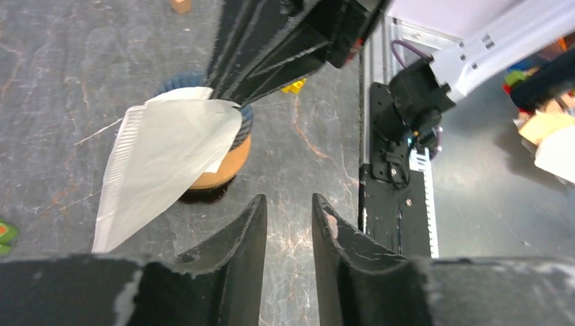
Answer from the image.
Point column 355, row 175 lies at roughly 0.477 meters from the camera.
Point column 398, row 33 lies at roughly 0.648 meters from the camera.
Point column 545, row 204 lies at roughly 0.551 meters from the camera.
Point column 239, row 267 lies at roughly 0.068 meters from the camera.
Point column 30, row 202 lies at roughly 0.351 meters from the camera.
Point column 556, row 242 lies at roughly 0.522 meters from the camera.
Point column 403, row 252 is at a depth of 0.442 meters.
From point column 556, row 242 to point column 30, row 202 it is 0.814 meters.
